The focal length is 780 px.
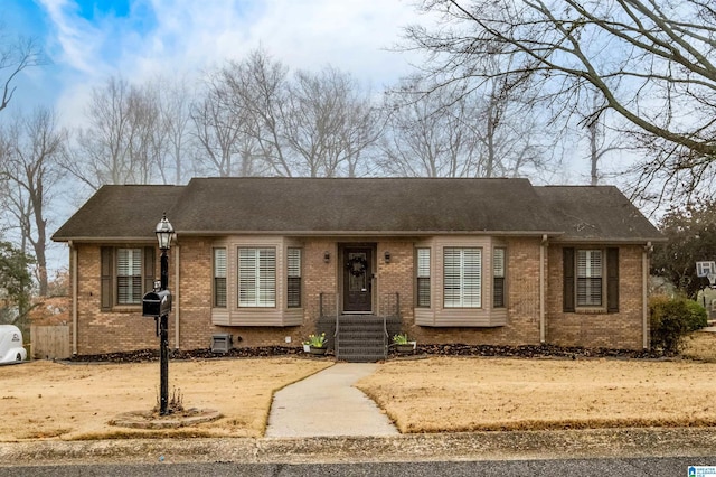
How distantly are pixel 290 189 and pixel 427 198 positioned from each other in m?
3.99

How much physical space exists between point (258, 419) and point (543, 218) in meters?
12.9

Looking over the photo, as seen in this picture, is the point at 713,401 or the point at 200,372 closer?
the point at 713,401

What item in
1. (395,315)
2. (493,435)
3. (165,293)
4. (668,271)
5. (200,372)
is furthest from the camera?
(668,271)

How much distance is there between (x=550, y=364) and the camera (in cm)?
1792

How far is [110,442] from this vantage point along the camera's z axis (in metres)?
8.18

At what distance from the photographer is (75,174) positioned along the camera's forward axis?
123 ft

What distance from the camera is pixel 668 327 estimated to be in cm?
2112

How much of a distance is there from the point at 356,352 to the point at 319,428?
33.6 ft

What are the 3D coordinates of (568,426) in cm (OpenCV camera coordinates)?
(236, 209, 871)

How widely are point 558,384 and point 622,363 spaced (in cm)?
593

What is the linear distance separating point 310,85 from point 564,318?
2277 centimetres

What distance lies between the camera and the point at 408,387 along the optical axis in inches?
500

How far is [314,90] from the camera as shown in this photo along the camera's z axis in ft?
130

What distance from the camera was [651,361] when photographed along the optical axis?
19328 mm

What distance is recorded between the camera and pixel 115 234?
20484 millimetres

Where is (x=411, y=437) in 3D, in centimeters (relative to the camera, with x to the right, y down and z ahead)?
(57, 212, 834)

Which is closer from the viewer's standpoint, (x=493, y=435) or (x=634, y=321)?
(x=493, y=435)

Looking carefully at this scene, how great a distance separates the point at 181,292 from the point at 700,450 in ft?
49.0

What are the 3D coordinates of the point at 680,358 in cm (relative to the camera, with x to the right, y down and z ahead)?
(827, 308, 1998)

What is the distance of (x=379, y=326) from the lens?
19875 mm

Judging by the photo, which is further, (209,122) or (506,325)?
(209,122)

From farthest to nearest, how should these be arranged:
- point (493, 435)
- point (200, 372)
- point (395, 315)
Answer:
point (395, 315) > point (200, 372) > point (493, 435)
